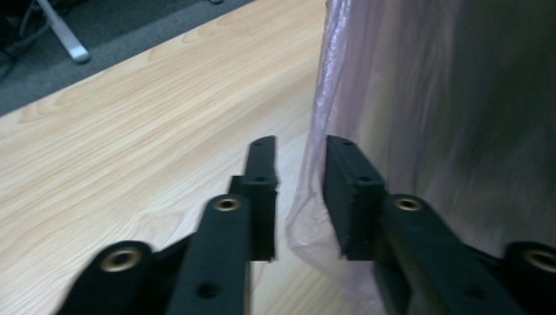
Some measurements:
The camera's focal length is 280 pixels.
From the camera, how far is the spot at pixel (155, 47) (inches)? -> 11.7
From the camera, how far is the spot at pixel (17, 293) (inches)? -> 6.4
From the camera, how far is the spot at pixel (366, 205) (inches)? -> 3.1
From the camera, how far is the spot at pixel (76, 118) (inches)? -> 9.5
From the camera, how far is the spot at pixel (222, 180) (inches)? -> 8.1
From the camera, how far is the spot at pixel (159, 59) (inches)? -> 11.3
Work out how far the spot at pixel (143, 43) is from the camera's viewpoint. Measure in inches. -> 54.2
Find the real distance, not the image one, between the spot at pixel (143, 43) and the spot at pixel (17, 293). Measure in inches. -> 57.3
